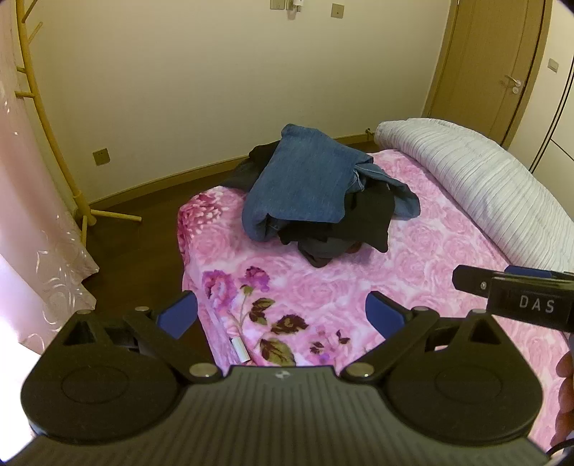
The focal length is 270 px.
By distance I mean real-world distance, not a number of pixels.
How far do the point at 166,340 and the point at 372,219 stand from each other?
0.548m

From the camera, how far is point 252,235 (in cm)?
55.9

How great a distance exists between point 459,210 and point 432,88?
1.664 meters

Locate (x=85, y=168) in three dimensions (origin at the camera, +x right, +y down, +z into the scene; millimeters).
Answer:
(-1007, -334, 1070)

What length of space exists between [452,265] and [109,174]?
1.532 meters

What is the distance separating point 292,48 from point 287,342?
138.9cm

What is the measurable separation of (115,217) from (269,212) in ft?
3.539

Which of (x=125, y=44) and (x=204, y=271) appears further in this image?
(x=125, y=44)

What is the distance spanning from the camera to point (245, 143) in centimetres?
148.2

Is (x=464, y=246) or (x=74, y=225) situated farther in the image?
(x=74, y=225)

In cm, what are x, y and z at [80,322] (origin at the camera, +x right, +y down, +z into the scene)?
(-7.3, 3.2, 7.3)

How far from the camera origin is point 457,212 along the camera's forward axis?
740mm

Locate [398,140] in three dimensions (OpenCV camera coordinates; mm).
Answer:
(451, -359, 917)

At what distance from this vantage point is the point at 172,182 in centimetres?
141.7

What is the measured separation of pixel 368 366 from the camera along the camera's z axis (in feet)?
0.203

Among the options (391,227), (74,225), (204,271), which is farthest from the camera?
(74,225)

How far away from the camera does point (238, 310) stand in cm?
49.7

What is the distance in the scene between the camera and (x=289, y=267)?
0.567 m

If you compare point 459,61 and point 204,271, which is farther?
point 459,61

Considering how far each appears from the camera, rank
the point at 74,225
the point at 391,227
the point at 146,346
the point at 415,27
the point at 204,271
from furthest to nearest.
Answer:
the point at 415,27, the point at 74,225, the point at 391,227, the point at 204,271, the point at 146,346

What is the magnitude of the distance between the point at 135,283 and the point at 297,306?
93.0cm

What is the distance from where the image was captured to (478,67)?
1278mm

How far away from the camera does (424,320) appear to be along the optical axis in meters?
0.082
